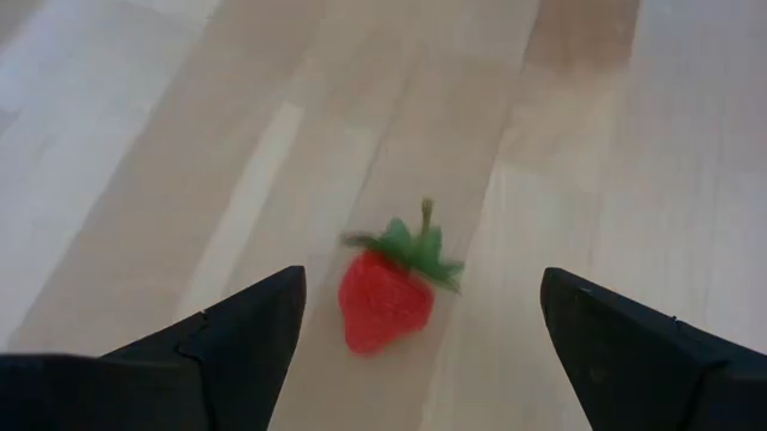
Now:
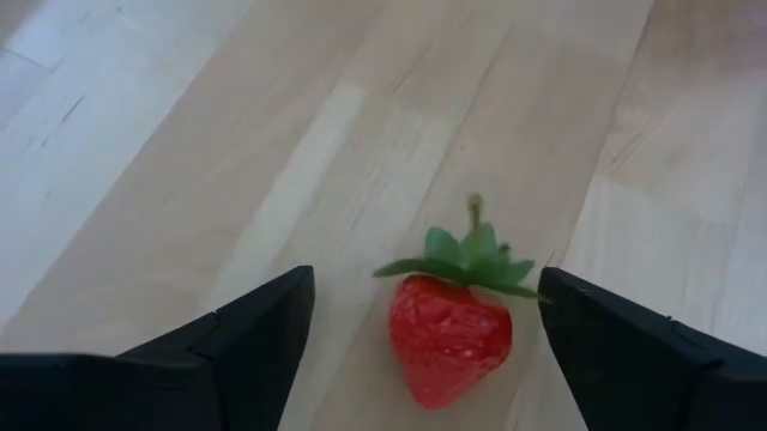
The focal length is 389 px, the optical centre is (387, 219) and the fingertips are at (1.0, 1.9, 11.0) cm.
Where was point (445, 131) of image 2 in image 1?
[372, 137]
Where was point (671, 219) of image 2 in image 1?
[556, 193]
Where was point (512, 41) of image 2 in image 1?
[422, 58]
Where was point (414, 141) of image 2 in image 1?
[347, 148]
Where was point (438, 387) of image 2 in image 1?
[372, 339]
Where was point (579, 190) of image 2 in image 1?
[484, 176]
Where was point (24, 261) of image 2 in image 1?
[23, 276]
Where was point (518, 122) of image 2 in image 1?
[431, 126]
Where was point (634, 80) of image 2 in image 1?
[523, 83]
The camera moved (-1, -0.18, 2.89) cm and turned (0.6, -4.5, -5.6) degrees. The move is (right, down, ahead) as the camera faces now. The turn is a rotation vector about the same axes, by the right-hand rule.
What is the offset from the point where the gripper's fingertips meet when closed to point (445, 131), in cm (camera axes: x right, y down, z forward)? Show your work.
In image 1: (372, 137)
Lens distortion: small
Corrected for the turn = (372, 137) rotated by (-0.6, 4.5, 5.6) degrees = (410, 142)
Parallax in x = 410 − 445 = -35 px
Pixels from centre = 410 − 387 = 23 px
Depth = (focal length × move right − pixels from centre × move ahead) ÷ parallax = (389 × (-1) − 23 × 2.89) ÷ (-35) = (-389 − 66.47) ÷ (-35) = -455.47 ÷ (-35) = 13.0 cm
Right of the camera = (x − centre x) × depth ÷ focal length = (445 − 387) × 13.0 ÷ 389 = 1.9 cm
Down from the camera = (y − centre y) × depth ÷ focal length = (131 − 219) × 13.0 ÷ 389 = -2.9 cm
Offset = (right, down, depth) − fingertips = (1.9, -2.9, 13.0) − (1.0, 1.9, 11.0) = (0.9, -4.8, 2.0) cm
Between the fingers? no
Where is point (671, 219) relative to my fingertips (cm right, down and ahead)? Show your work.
In image 1: (556, 193)
Lens distortion: small
Corrected for the turn = (556, 193) rotated by (-0.6, 4.5, 5.6) degrees = (595, 215)
Parallax in x = 595 − 671 = -76 px
Pixels from centre = 595 − 387 = 208 px
Depth = (focal length × move right − pixels from centre × move ahead) ÷ parallax = (389 × (-1) − 208 × 2.89) ÷ (-76) = (-389 − 601.12) ÷ (-76) = -990.12 ÷ (-76) = 13.0 cm
Right of the camera = (x − centre x) × depth ÷ focal length = (671 − 387) × 13.0 ÷ 389 = 9.5 cm
Down from the camera = (y − centre y) × depth ÷ focal length = (219 − 219) × 13.0 ÷ 389 = 0.0 cm
Offset = (right, down, depth) − fingertips = (9.5, 0.0, 13.0) − (1.0, 1.9, 11.0) = (8.5, -1.9, 2.0) cm
Between the fingers? no
